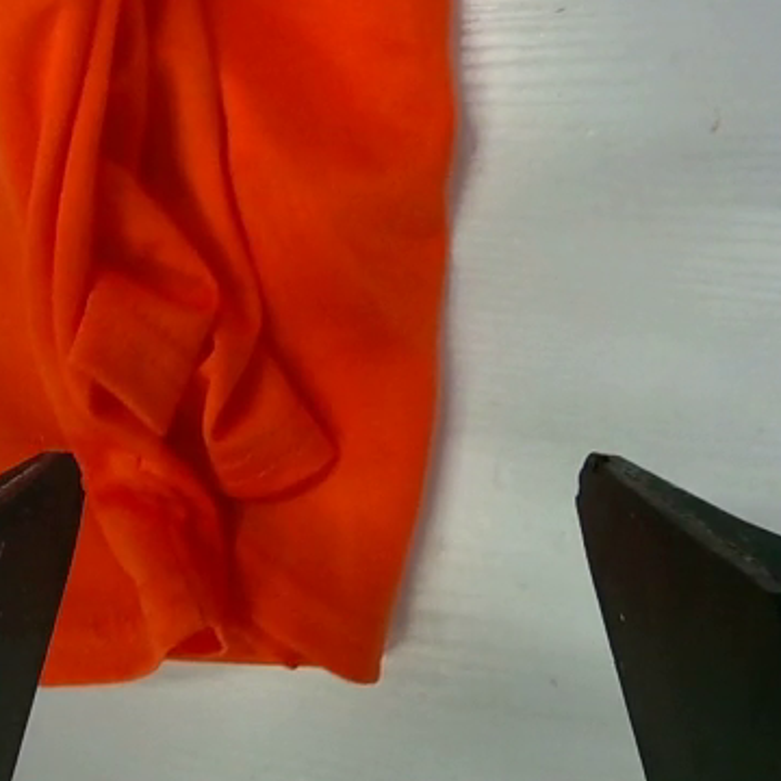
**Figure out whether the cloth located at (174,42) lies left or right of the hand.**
left

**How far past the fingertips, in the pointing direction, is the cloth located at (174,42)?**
0.098 m

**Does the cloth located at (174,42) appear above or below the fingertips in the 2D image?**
above

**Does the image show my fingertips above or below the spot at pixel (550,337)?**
below

